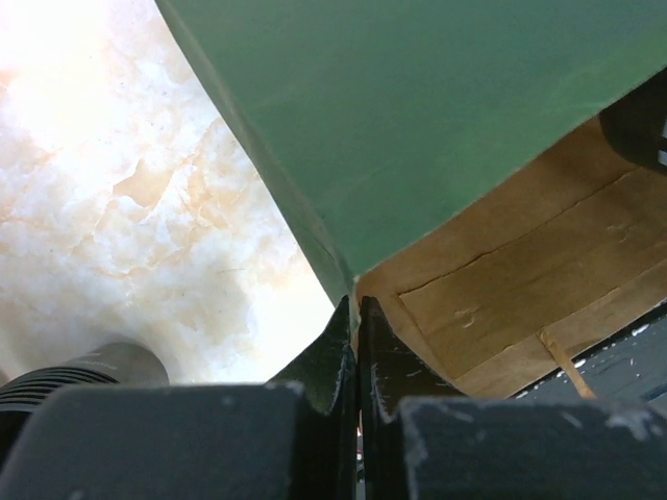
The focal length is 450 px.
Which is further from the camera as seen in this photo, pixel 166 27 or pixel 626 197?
pixel 166 27

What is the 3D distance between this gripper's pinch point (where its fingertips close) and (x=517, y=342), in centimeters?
6.6

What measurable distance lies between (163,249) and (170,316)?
49 mm

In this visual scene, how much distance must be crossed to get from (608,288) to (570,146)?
0.243 ft

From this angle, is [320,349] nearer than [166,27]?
Yes

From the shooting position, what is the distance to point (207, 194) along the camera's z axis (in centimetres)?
33.0

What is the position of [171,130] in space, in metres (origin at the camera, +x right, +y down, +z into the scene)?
(-0.114, -0.084, 0.324)

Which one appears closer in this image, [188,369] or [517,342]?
[517,342]

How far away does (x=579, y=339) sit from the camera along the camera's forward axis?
0.174 metres

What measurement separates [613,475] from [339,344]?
0.076m

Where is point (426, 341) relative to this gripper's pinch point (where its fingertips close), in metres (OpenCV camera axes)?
(0.028, 0.016, 0.026)

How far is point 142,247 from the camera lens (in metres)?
0.329

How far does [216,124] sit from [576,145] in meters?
0.236

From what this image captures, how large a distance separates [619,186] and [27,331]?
37.8 cm

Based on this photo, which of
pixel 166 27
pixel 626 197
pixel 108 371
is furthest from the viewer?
pixel 166 27

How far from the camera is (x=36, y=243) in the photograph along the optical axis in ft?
1.057

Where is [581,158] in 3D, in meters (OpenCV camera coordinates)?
(0.117, -0.043, 0.204)

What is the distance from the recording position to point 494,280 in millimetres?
184

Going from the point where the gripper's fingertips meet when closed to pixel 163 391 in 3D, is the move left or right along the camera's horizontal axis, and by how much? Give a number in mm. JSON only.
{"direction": "left", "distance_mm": 22}

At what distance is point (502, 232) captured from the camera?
0.647ft

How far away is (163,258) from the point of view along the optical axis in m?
0.331

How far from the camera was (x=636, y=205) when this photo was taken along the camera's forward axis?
186 mm

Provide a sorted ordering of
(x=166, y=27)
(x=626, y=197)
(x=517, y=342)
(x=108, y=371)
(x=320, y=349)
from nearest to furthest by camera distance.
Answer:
(x=320, y=349) → (x=517, y=342) → (x=626, y=197) → (x=108, y=371) → (x=166, y=27)

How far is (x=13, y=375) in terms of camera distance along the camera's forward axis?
32.8 centimetres

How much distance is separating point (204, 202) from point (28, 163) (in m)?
0.118

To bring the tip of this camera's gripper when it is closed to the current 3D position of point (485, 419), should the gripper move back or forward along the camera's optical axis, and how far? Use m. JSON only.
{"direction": "back", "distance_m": 0.118}

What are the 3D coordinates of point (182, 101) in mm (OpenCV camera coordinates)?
(-106, -105, 323)
